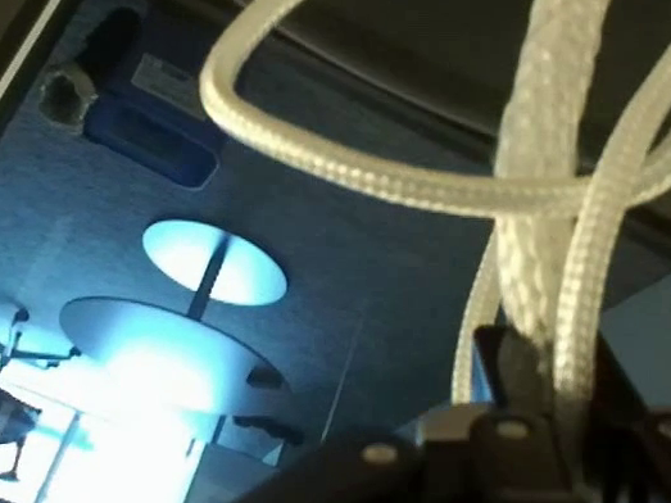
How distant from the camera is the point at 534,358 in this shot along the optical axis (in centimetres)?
15.2

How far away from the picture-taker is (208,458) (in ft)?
17.283

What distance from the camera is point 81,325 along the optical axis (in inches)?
139.26

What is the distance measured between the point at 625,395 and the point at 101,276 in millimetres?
4146

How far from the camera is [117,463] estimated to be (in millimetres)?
5154

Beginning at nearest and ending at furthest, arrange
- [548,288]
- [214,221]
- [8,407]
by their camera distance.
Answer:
[548,288], [214,221], [8,407]

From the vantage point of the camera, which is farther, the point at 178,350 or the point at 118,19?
the point at 178,350

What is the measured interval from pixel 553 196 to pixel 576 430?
36 millimetres

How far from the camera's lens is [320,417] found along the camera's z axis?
481.2cm

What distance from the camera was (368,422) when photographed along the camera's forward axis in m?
4.661

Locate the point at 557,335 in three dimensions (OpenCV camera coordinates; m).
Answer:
(0.035, 0.013, 0.145)

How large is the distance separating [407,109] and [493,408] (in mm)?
2449

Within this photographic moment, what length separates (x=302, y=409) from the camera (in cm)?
481.8

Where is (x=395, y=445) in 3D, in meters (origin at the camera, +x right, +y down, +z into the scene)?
(0.008, 0.025, 0.121)

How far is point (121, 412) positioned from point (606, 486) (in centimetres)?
532.7

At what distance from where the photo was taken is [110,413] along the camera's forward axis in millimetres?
5247

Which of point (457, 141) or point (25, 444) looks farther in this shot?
point (25, 444)
